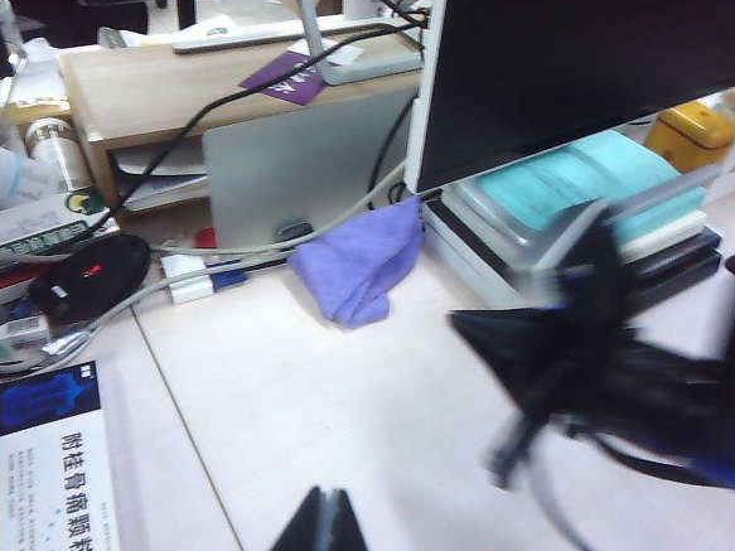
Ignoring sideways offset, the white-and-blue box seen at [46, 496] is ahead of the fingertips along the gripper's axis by 211 millimeters.
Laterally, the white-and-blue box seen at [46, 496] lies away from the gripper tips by 232 millimeters left.
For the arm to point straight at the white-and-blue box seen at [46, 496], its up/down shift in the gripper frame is 258 millimeters down.
